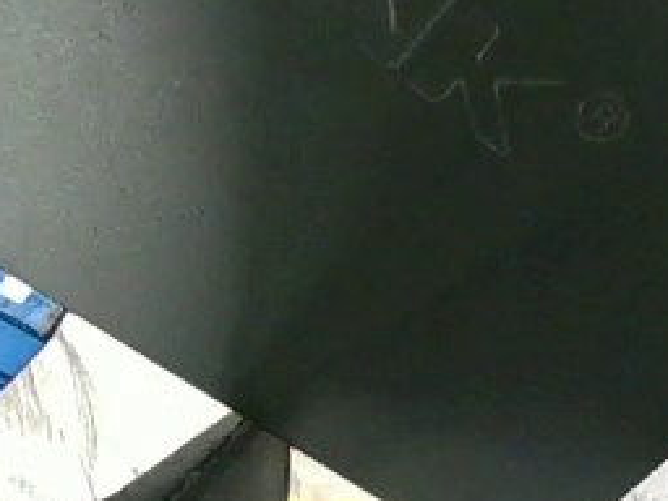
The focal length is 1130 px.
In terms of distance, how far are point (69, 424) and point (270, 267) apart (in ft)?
0.20

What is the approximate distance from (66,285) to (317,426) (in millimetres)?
31

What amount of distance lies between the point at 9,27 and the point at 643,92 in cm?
6.1

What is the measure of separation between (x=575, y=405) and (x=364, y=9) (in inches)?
1.97

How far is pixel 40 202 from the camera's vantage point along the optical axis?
12.0 cm

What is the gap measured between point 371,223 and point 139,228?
24 millimetres

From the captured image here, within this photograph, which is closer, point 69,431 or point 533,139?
point 533,139

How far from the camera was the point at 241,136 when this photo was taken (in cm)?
11.6

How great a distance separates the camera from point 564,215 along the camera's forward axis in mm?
115

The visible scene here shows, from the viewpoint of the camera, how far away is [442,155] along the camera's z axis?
0.11 m

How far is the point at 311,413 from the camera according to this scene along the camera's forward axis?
129 mm

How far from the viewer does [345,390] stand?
0.416 feet

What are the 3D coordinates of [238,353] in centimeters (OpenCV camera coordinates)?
(-1.0, 1.1, 12.6)

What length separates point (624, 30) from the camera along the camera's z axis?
10.6cm

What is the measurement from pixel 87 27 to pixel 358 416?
0.05m

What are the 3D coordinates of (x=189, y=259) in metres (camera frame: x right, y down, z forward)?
(-0.015, 0.001, 0.121)

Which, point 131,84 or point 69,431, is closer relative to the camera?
point 131,84

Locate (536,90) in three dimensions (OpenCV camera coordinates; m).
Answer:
(0.020, -0.016, 0.109)

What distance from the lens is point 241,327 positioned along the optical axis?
4.89 inches

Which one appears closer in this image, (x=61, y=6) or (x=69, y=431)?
(x=61, y=6)

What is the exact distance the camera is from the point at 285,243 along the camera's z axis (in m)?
0.12
